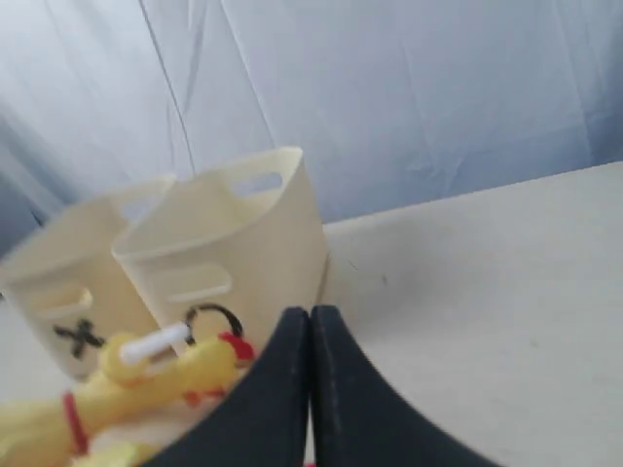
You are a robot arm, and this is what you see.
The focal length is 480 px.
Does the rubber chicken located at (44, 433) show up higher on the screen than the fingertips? No.
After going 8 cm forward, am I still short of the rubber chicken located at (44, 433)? yes
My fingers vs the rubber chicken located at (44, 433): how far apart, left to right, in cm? Roughly 20 cm left for the rubber chicken located at (44, 433).
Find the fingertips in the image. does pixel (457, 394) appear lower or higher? Pixel (457, 394) is lower in the image.
